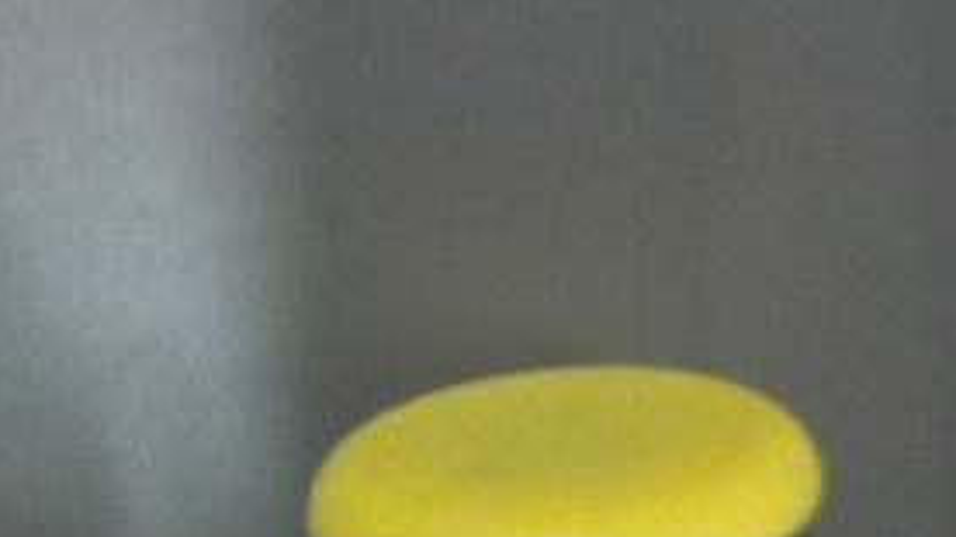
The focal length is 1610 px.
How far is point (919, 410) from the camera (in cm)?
14.4
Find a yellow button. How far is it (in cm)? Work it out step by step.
Location: (552, 493)
Opposite edges: (313, 493), (819, 493)
Size in the image = 819 - 313 = 506 px
Actual size ~ 3.8 cm
Depth = focal length * actual size / size in the image = 1610 * 3.8 / 506 = 12.1 cm
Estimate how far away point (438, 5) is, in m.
0.135
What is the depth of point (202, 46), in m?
0.134
